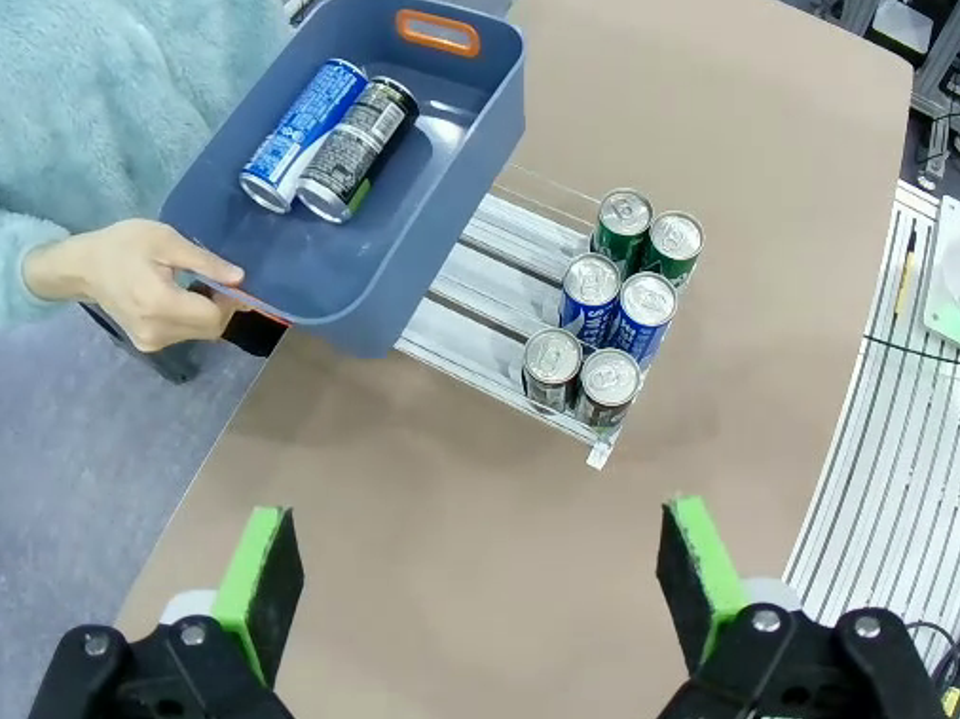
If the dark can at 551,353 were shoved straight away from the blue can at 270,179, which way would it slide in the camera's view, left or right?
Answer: right
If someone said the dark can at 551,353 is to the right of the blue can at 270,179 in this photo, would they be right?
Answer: yes
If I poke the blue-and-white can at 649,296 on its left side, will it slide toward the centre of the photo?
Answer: no
